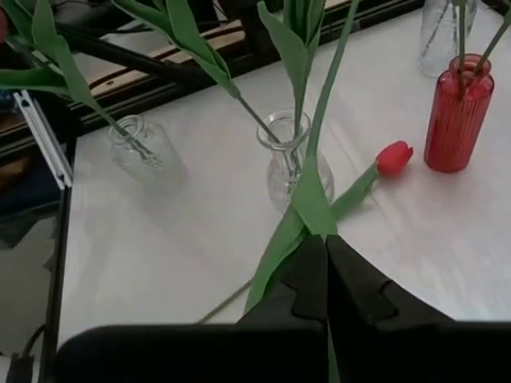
<question>How wide is the red vase at (458, 115) where the fingers would close on it?</question>
<answer>About 0.050 meters.</answer>
<question>Could you estimate how far the red vase at (458, 115) is from the camera?</question>
<answer>About 0.335 meters.</answer>
